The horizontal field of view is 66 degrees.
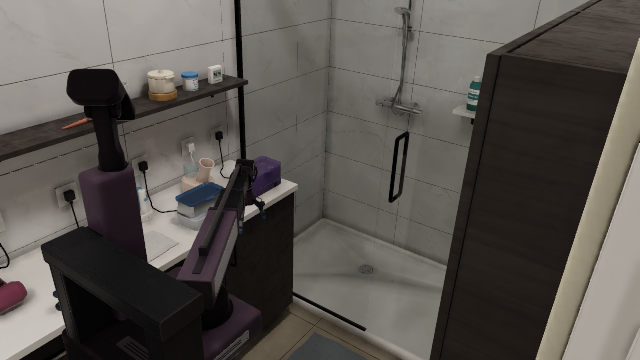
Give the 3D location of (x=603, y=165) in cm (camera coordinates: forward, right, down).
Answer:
(34.8, 20.0, -1.0)

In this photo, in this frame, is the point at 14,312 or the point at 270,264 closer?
the point at 14,312

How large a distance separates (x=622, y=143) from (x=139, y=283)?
0.944 meters

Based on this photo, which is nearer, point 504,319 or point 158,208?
point 504,319

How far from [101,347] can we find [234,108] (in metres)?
1.556

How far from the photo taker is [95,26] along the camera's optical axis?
5.979ft

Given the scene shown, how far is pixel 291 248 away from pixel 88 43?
1.358 metres

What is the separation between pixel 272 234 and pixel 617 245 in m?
2.153

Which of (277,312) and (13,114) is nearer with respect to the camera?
(13,114)

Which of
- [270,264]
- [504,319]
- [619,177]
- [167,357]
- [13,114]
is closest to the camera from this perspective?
[619,177]

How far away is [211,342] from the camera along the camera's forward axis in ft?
4.179

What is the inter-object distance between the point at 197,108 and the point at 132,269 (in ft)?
4.587

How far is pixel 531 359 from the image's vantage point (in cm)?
70.8

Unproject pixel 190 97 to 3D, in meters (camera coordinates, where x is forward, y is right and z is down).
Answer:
(2.078, -0.545, -0.347)

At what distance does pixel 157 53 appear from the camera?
6.828ft

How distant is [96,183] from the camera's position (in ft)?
3.717

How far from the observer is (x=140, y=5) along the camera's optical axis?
195.0 centimetres

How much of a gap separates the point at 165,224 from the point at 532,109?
1.748 meters

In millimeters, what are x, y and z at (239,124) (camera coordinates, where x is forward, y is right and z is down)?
(2631, -429, -296)

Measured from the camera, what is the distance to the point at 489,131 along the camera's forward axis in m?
0.624

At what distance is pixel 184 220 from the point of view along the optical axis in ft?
6.674

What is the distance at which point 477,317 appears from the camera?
2.415ft

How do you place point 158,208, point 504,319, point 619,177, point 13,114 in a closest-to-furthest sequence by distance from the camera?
point 619,177
point 504,319
point 13,114
point 158,208
